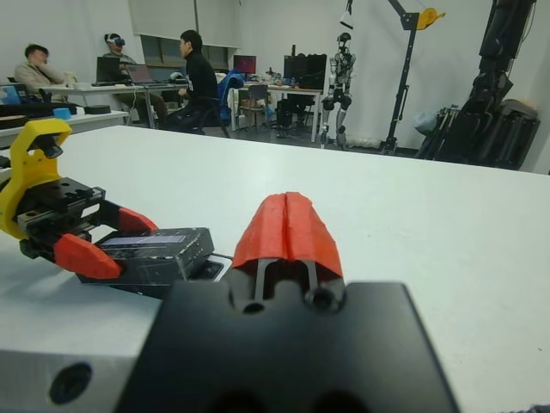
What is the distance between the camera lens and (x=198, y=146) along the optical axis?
644mm

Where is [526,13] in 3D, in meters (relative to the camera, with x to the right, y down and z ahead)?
(1.235, -1.064, 1.220)

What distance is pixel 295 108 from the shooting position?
12.369 ft

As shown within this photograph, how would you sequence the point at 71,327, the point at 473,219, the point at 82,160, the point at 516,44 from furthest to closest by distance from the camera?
the point at 516,44, the point at 82,160, the point at 473,219, the point at 71,327

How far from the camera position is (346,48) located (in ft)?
9.002

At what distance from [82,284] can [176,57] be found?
4.684 m

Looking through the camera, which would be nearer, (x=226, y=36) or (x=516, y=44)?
(x=516, y=44)

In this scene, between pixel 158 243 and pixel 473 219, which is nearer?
pixel 158 243

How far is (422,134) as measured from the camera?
9.407 ft

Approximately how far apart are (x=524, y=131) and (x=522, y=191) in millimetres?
2671

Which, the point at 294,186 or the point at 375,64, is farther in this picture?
the point at 375,64

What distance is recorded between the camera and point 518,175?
534mm

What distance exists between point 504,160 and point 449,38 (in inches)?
51.98

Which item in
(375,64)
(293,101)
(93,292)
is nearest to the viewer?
(93,292)

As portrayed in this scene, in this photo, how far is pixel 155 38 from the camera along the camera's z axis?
3.570 meters

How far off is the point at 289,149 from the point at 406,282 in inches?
19.05

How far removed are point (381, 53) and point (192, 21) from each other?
287.2 cm

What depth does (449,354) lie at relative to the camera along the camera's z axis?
18.6cm

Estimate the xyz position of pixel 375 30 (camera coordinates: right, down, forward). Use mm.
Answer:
(985, -2044, 2707)

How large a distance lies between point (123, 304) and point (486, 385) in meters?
0.276

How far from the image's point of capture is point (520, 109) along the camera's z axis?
2.336 m

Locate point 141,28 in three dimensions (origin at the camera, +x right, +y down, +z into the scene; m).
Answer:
(-1.868, -2.551, 3.325)

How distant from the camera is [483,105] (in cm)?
151.2
